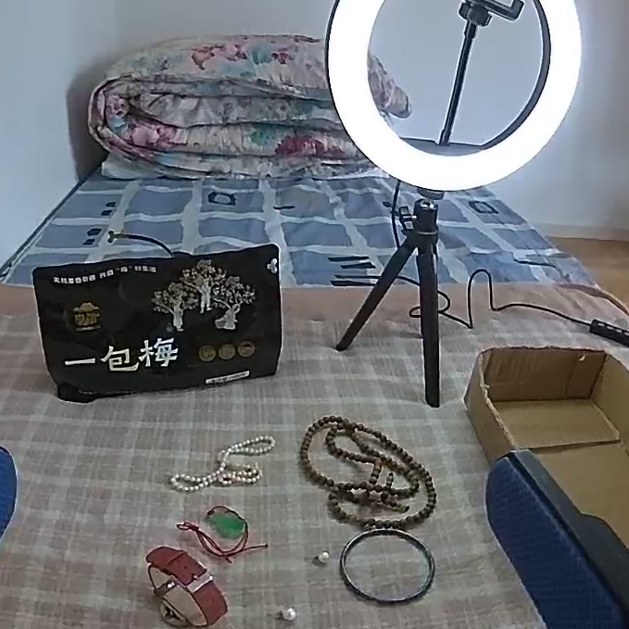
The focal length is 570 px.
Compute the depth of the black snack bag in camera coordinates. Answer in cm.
The depth of the black snack bag is 54.7 cm.
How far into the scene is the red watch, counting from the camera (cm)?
From where the picture was taken, the red watch is about 31.7 cm away.
